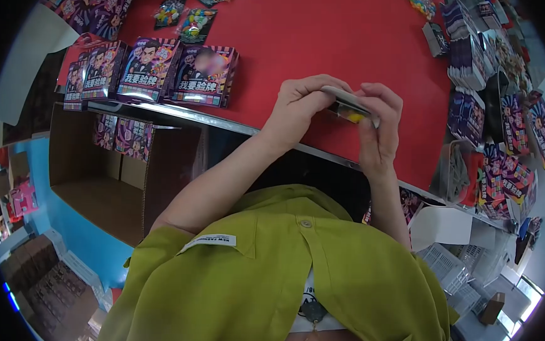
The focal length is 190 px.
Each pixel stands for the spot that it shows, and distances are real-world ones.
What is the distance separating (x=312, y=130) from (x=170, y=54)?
28.2 cm

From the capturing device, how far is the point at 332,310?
0.142 meters

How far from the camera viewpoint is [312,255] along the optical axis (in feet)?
0.569

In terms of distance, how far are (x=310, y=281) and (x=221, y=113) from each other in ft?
0.903

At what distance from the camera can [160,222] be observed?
0.812 ft

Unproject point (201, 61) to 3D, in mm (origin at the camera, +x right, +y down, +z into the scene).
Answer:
(-109, -165, 244)

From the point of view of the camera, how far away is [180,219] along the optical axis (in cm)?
24.3

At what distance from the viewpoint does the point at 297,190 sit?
33.1 centimetres

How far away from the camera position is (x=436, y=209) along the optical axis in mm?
660

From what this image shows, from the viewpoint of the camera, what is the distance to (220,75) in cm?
24.9

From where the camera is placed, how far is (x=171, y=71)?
0.223 metres

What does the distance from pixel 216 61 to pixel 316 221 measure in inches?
10.27

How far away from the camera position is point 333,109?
0.705 ft

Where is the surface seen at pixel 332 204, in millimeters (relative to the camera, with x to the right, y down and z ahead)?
(110, 62, 339)

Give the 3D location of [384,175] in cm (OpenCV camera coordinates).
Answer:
(14.9, 0.7, 22.5)
